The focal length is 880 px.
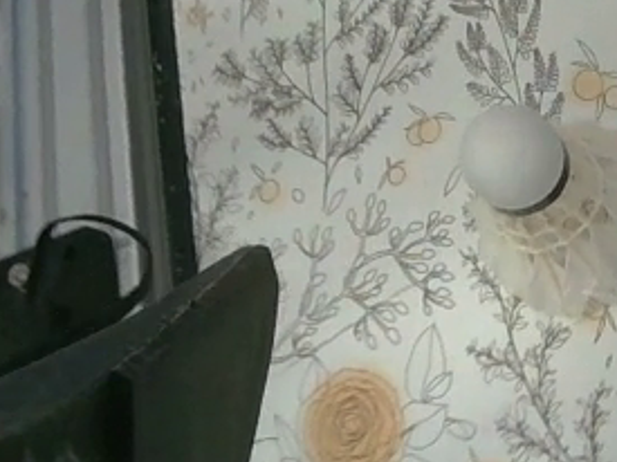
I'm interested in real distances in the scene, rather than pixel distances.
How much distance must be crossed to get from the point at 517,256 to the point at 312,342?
9.5 cm

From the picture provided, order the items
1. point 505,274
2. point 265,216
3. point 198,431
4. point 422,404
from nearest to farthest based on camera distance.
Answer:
point 198,431, point 505,274, point 422,404, point 265,216

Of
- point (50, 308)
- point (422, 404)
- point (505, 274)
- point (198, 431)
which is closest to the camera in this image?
point (198, 431)

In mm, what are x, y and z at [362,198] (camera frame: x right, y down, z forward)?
(20, -12, 327)

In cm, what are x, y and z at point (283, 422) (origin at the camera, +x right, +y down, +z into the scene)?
(-0.7, 6.7, 32.3)

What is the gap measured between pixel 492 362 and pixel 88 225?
18.7cm

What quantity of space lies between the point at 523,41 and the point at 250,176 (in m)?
0.120

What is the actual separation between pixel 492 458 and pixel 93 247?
0.185m

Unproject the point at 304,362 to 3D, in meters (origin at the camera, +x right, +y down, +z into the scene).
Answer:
(-0.001, 0.046, 0.324)

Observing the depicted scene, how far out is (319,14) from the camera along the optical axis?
0.358 meters

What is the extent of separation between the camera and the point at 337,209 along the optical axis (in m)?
0.332

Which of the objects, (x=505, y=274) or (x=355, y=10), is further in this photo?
(x=355, y=10)

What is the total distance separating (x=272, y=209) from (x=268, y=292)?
0.639 feet

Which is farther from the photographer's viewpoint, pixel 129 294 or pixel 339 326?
pixel 129 294

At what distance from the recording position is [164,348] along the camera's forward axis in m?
0.104

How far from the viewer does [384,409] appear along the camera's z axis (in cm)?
30.3

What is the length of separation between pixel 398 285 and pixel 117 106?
163 mm

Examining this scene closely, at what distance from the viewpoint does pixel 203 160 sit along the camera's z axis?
0.371 metres

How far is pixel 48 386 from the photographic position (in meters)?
0.094

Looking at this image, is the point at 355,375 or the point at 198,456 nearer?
the point at 198,456

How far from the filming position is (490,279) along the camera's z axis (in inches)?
11.55

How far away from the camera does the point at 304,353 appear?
1.066 ft

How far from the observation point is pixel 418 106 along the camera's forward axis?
32.3 centimetres
